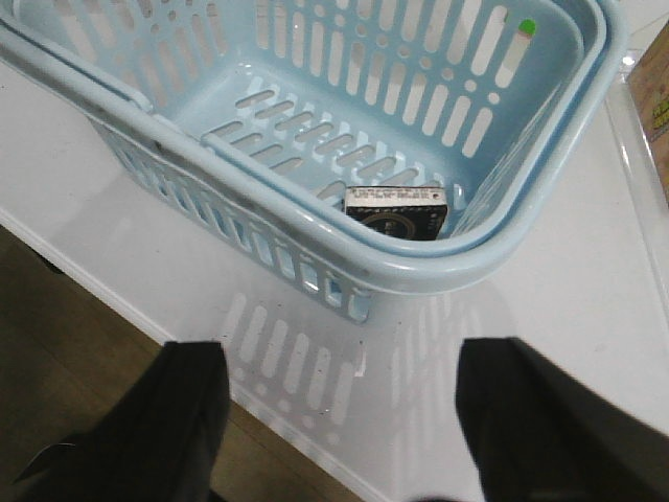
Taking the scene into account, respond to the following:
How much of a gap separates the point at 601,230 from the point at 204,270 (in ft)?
1.072

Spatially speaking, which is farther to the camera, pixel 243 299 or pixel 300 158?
pixel 300 158

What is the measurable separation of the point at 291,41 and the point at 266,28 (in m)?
0.029

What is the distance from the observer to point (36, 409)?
1149 mm

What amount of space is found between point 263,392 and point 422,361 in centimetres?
11.6

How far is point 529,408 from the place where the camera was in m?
0.088

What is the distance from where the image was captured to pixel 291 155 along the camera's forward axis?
0.442 m

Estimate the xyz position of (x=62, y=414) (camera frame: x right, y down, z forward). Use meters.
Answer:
(-0.593, 0.388, 1.146)

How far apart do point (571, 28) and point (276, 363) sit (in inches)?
11.10

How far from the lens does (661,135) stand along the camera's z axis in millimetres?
451

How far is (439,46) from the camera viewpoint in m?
0.366

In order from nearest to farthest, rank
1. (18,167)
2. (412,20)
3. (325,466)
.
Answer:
(325,466)
(412,20)
(18,167)

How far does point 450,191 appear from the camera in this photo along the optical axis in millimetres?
437

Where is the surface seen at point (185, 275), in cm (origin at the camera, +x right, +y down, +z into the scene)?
(-11.2, 2.8, 39.6)

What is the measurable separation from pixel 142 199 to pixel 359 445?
0.838ft

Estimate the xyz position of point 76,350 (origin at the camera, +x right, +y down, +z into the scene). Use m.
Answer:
(-0.596, 0.262, 1.217)

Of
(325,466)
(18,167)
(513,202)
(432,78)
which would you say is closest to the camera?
(513,202)

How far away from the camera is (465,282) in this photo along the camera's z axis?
213 millimetres

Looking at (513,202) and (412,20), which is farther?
(412,20)

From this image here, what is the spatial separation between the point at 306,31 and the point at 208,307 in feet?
0.778

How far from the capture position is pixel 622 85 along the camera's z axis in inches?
19.90

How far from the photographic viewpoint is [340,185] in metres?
0.432

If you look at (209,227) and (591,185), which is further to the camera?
(591,185)
